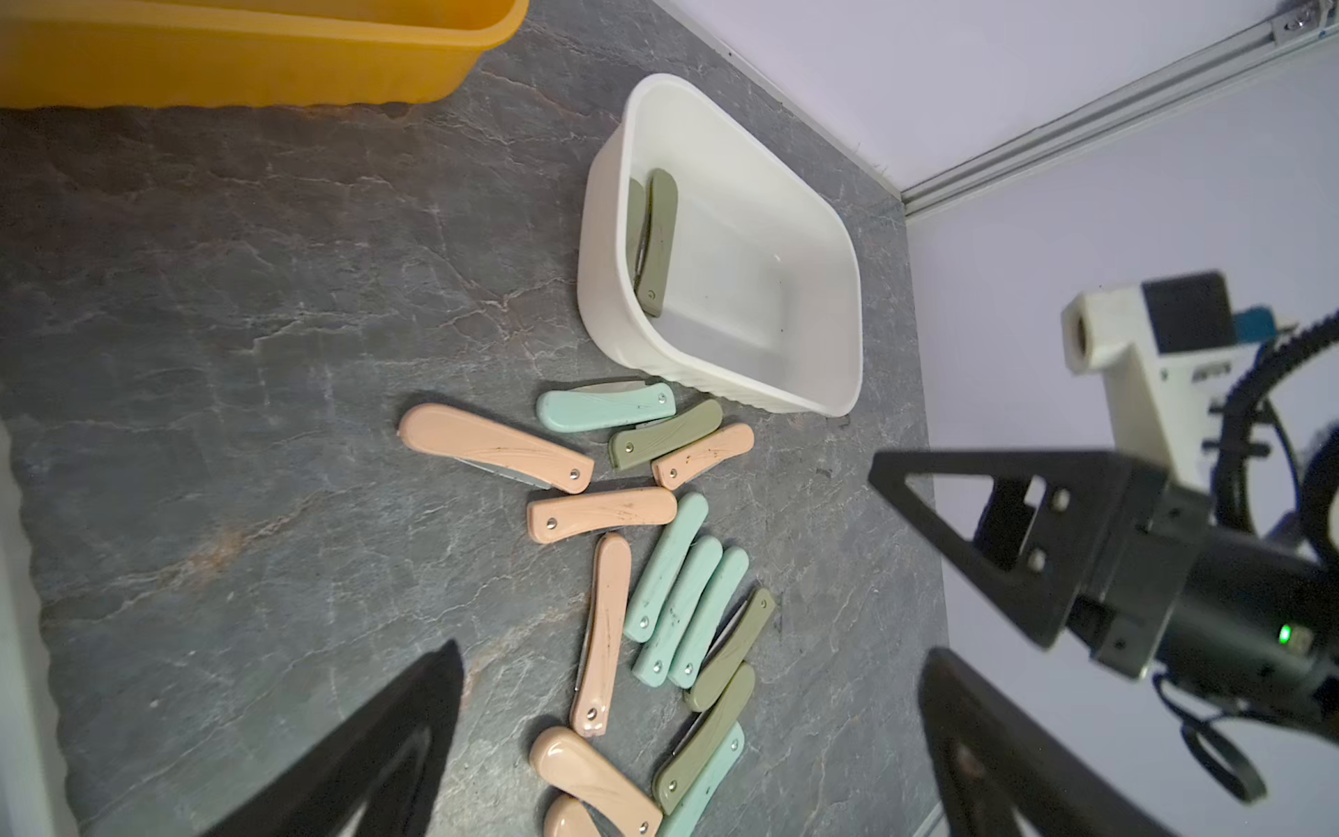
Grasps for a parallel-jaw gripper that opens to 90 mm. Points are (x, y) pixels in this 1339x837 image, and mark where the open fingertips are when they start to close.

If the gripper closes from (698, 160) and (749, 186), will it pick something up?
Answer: No

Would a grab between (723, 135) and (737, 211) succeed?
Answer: Yes

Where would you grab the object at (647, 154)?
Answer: [[718, 435], [725, 356]]

